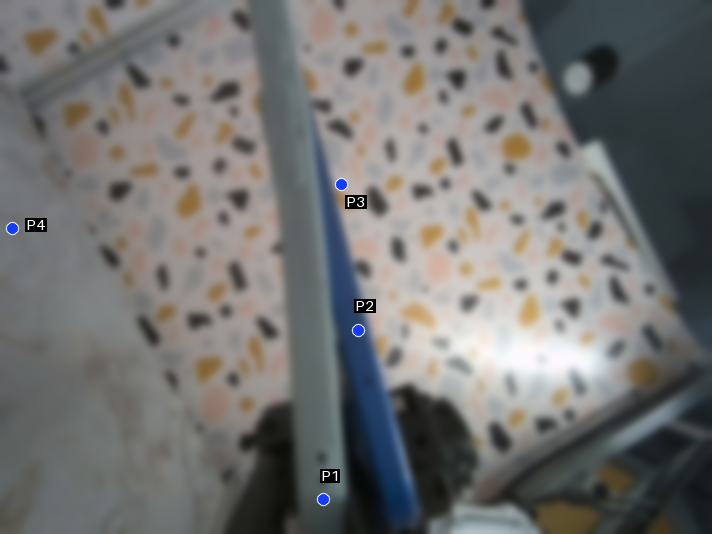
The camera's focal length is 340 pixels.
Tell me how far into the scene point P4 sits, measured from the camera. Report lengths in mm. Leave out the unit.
336
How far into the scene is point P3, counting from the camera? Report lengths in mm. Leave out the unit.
689
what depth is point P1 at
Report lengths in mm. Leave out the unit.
73
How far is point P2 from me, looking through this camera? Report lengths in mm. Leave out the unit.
80
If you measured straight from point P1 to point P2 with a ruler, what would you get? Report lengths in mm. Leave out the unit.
35
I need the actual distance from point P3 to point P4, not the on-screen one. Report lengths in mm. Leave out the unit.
511
